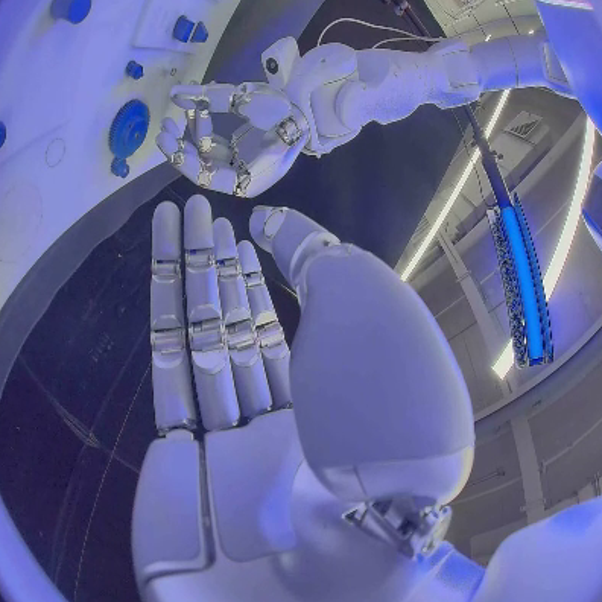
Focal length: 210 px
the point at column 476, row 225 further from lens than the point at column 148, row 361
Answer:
yes
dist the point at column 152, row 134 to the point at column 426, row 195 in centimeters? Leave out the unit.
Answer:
127.8
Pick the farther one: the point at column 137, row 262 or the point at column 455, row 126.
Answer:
point at column 455, row 126
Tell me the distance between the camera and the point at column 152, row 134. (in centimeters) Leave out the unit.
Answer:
22.0
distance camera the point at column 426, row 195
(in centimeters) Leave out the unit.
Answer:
100.4
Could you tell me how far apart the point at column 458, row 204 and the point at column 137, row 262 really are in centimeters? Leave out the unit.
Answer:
352.0
